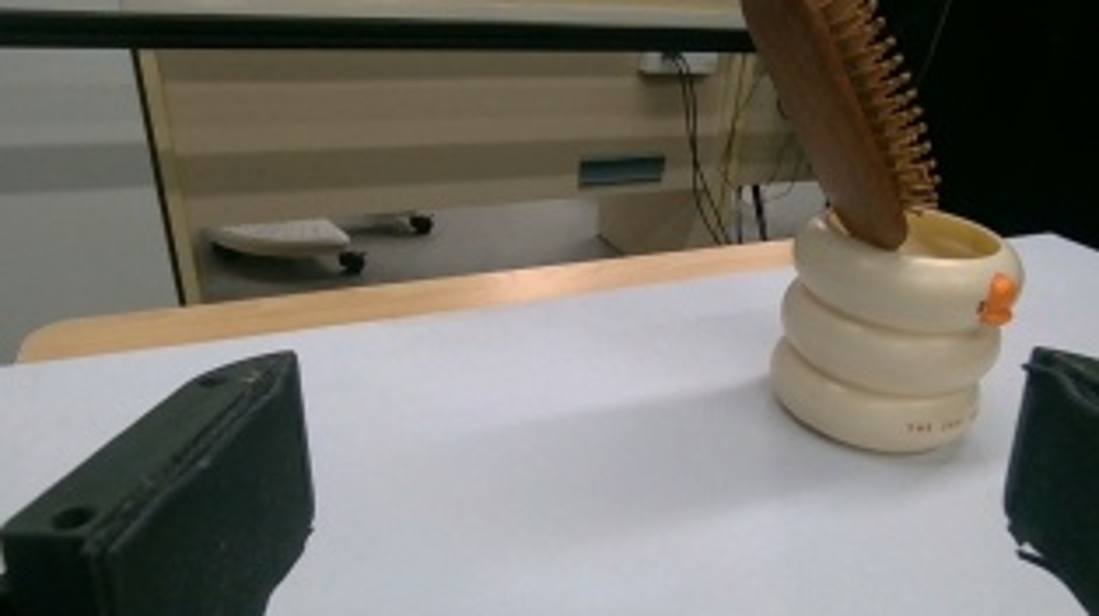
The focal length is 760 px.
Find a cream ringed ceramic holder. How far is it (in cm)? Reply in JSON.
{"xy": [890, 313], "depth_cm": 33.0}
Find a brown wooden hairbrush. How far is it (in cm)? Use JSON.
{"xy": [824, 47], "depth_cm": 28.1}
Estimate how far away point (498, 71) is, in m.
1.47
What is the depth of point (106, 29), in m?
0.93
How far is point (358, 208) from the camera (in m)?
1.50
